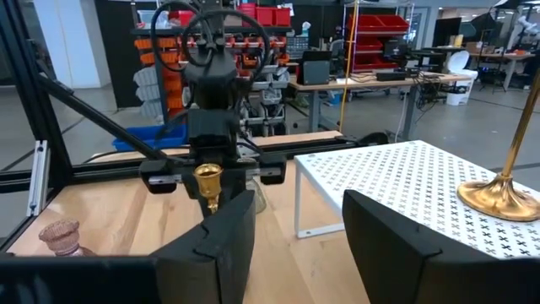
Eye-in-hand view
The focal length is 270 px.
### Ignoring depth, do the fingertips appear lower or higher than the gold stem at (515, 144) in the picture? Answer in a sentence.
The fingertips are lower in the picture.

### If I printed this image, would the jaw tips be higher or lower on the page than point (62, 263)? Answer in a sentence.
In the image, the jaw tips appear higher than point (62, 263).

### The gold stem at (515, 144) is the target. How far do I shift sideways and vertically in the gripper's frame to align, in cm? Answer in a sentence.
Go 21.9cm to the right and 2.7cm down.

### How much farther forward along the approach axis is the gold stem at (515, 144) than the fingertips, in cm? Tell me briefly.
Roughly 14.6cm ahead of the tips.

